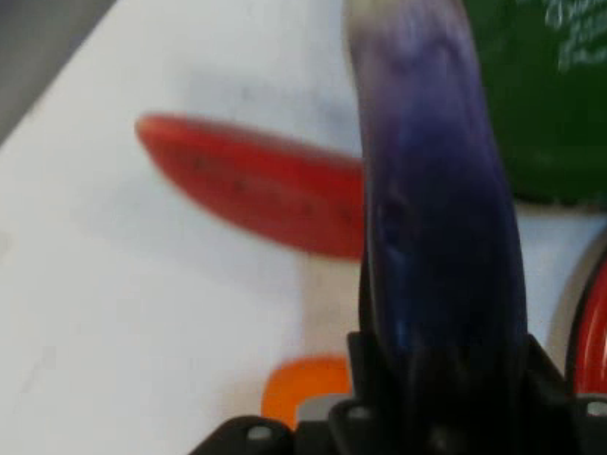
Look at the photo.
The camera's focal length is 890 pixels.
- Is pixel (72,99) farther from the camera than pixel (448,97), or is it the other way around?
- Pixel (72,99)
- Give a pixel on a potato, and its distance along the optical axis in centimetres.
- Not found
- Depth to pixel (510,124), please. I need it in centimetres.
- Approx. 45.3 cm
